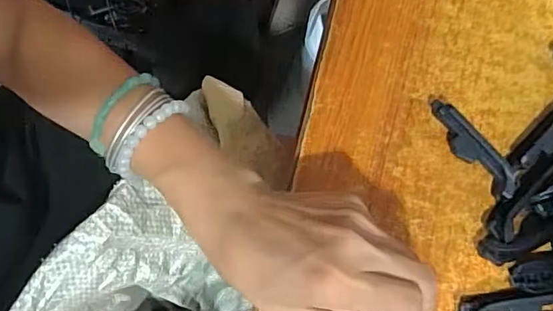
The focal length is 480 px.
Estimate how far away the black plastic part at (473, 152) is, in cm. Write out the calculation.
Opposite edges: (429, 103), (514, 192)
Actual size ~ 7.9 cm
Size in pixels = sqrt((514 - 429)**2 + (192 - 103)**2) = 123 px
Depth = focal length * actual size / size in pixels = 480 * 7.9 / 123 = 30.8 cm
